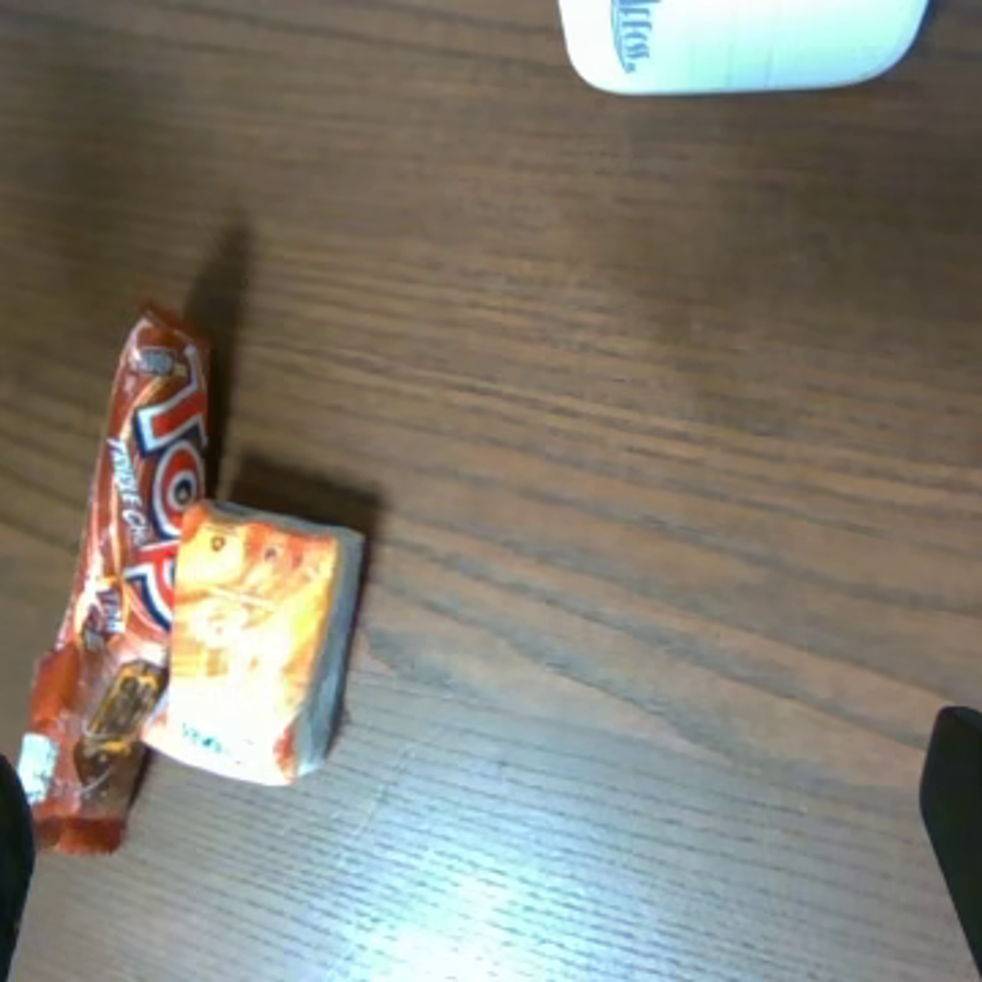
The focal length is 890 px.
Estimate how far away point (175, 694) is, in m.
0.253
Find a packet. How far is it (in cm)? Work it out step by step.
Position in the image: (105, 666)
Edge pixels: (54, 848), (193, 334)
Size in pixels = sqrt((193 - 54)^2 + (848 - 334)^2) = 532 px
True size ≈ 15.9 cm
Distance = focal length * true size / size in pixels = 890 * 15.9 / 532 = 26.6 cm
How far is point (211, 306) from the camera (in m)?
0.294
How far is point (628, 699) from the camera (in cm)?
25.0
